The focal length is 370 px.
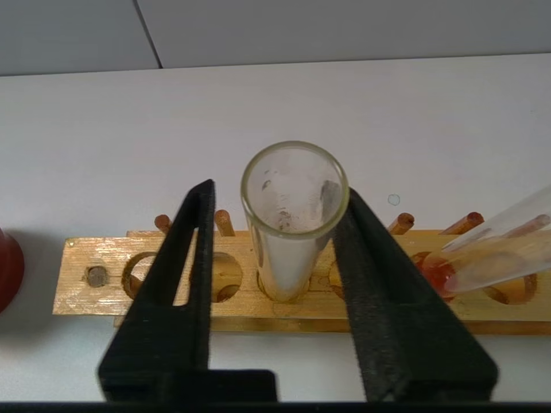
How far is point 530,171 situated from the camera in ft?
0.925

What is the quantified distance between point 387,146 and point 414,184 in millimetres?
36

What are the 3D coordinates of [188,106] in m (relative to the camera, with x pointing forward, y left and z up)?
(0.309, 0.074, 0.085)

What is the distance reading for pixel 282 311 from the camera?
0.156 meters

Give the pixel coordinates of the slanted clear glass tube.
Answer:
[536, 229]

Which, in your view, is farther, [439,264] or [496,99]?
[496,99]

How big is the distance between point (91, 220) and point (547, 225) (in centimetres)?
26.8

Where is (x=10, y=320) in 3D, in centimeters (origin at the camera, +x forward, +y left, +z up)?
(23.7, 18.3, -7.9)

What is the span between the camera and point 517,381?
0.227m

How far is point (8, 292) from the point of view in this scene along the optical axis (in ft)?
0.770

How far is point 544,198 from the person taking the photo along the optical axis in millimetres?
96

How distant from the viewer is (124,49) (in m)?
0.301

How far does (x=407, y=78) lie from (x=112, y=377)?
1.049 feet

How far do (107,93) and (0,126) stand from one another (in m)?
0.098

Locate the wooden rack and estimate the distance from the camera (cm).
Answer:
(278, 314), 15.6 cm

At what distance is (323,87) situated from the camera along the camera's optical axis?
1.033 ft

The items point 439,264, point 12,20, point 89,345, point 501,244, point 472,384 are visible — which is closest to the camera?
point 472,384

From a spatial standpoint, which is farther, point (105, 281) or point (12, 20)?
point (12, 20)

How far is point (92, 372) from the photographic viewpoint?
0.225m
